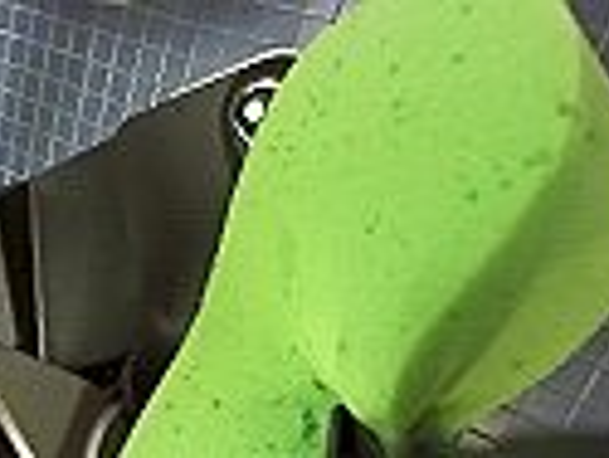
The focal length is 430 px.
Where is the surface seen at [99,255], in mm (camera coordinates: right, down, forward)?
(-226, 30, 461)

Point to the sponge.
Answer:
(431, 221)

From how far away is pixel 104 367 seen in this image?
0.450 metres

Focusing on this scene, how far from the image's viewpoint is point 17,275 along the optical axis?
480 mm

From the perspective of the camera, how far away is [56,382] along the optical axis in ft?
1.055

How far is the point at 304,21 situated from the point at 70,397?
21.36 inches

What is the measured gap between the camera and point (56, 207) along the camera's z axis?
19.45 inches

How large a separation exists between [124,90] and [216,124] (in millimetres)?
445

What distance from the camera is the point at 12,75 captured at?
31.72 inches

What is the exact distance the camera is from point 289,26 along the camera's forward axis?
61.4 centimetres

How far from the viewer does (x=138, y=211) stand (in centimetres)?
40.1

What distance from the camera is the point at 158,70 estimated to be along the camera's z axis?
27.22 inches

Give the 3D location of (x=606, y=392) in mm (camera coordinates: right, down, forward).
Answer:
(374, 202, 534)

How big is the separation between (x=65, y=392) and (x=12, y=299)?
211 millimetres

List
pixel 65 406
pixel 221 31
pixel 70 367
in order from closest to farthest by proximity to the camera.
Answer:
pixel 65 406
pixel 70 367
pixel 221 31

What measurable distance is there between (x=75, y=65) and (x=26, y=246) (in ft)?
1.349

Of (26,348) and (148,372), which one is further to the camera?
(26,348)

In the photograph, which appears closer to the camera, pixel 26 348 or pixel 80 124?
pixel 26 348
